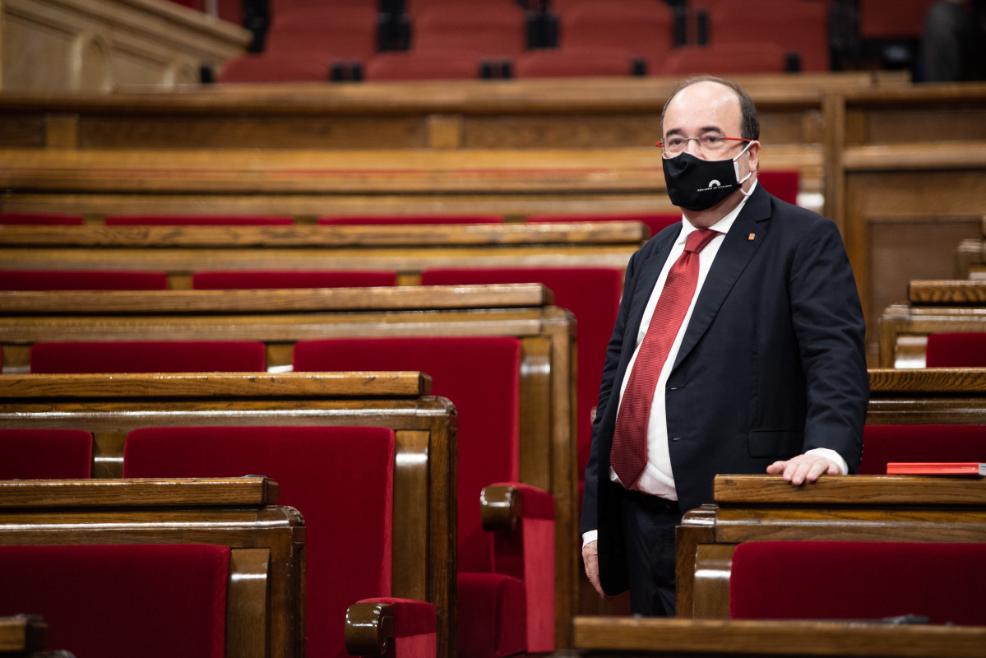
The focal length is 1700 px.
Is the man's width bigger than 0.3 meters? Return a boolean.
true

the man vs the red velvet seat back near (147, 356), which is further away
Probably the red velvet seat back.

